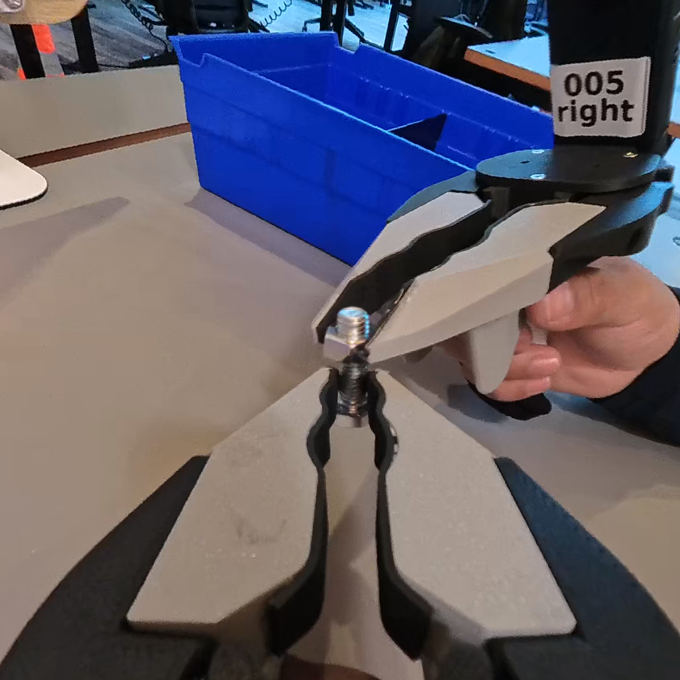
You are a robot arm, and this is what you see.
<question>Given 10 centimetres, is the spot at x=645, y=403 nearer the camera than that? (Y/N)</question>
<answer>N</answer>
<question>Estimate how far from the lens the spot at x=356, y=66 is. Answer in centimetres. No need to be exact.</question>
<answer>50 centimetres</answer>
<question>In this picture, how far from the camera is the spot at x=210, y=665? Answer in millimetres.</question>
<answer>55 millimetres</answer>
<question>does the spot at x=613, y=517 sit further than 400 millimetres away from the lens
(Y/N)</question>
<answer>N</answer>
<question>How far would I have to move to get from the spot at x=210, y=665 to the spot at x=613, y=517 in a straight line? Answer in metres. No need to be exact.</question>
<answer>0.24 metres</answer>
